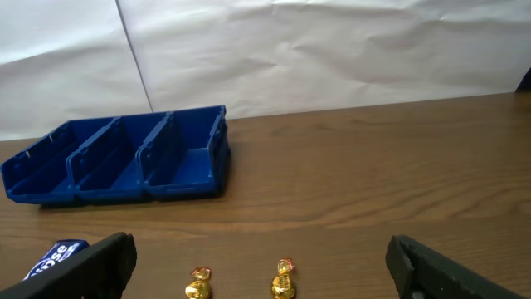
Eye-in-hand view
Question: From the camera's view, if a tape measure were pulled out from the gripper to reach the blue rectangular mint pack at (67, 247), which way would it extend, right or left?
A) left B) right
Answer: A)

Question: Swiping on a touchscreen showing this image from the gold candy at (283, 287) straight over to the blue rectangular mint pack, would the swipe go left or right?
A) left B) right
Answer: A)

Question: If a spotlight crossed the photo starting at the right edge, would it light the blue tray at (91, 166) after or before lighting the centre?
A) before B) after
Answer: B)

